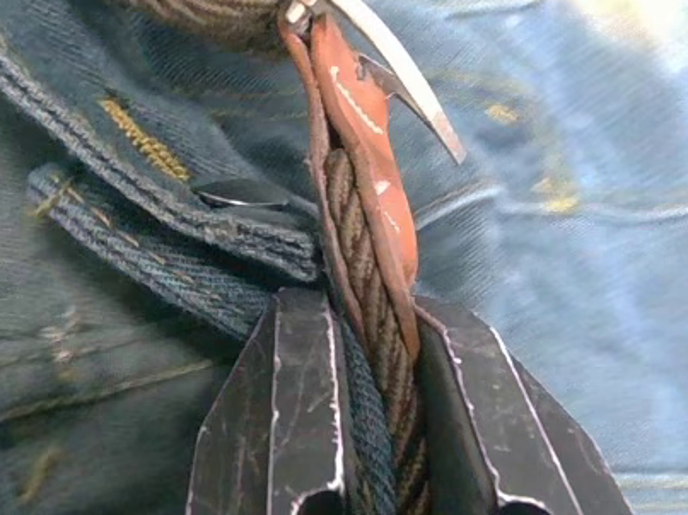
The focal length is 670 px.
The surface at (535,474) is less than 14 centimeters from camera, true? yep
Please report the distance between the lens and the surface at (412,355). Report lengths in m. 0.082 meters
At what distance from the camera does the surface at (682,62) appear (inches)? 12.1 inches
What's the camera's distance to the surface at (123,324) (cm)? 9.8 centimeters
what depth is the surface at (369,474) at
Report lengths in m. 0.076 meters
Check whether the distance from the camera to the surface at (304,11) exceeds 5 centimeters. yep
